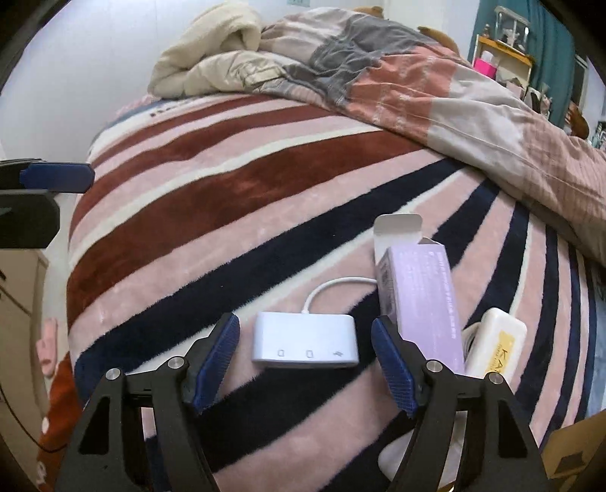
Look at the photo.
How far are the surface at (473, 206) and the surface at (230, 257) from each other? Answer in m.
0.262

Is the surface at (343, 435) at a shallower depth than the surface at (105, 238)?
Yep

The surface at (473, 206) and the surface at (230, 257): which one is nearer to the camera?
surface at (230, 257)

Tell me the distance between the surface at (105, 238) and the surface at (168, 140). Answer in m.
0.194

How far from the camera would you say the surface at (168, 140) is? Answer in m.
0.269

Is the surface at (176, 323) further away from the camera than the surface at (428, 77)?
Nope

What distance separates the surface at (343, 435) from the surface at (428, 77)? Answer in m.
0.469

